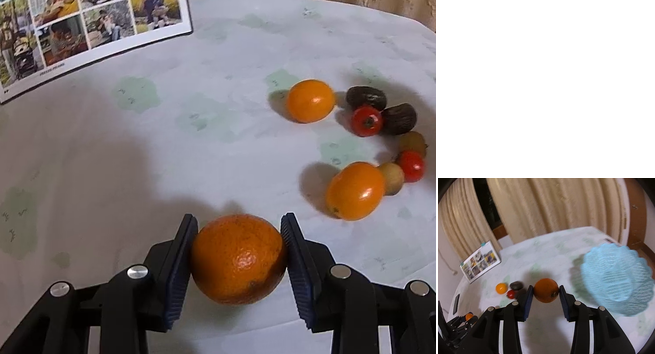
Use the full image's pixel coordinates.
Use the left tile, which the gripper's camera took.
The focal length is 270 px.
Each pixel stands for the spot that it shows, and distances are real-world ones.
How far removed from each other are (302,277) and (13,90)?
39.0cm

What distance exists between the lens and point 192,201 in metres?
0.185

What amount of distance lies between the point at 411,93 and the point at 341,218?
0.230 metres

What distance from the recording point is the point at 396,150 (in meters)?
0.209

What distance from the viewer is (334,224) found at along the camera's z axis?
17.0 cm

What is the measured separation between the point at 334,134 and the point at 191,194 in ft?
0.448

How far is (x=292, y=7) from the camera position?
41.6cm

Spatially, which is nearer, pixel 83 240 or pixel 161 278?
pixel 161 278

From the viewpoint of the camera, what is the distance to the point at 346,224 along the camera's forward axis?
0.170 meters

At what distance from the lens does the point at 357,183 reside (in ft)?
0.498

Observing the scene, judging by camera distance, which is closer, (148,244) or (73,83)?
(148,244)

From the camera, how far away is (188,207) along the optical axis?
182 millimetres

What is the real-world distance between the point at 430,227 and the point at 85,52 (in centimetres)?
42.6

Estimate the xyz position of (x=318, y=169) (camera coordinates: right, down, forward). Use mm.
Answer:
(78, -5, 200)

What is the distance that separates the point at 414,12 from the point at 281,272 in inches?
40.95

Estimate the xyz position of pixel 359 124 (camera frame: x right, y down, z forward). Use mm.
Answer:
(124, -45, 212)

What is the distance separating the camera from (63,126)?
23.8 centimetres

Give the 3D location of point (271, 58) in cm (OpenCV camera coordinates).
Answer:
(6.5, -14.6, 30.5)

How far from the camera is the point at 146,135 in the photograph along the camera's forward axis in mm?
227

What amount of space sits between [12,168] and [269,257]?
9.71 inches

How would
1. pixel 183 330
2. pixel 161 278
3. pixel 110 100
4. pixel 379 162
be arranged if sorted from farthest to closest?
pixel 110 100
pixel 379 162
pixel 183 330
pixel 161 278

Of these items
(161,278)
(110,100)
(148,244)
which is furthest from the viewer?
(110,100)

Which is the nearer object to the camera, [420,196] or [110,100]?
[420,196]
